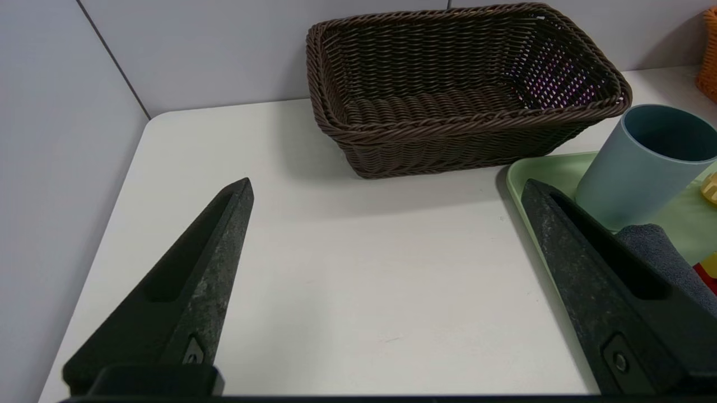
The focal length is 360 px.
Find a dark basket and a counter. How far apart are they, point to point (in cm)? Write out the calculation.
Dark basket: at (465, 84), depth ≈ 48.0 cm
Counter: at (336, 268), depth ≈ 33.7 cm
Offset across the image ≈ 27.3 cm
Depth offset = 48.0 − 33.7 = 14.3 cm
Straight-line distance = √(offset across the image² + depth offset²) = √(27.3² + 14.3²) = 30.8 cm
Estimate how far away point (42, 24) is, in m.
0.331
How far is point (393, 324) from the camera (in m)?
0.303
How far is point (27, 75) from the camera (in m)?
0.308
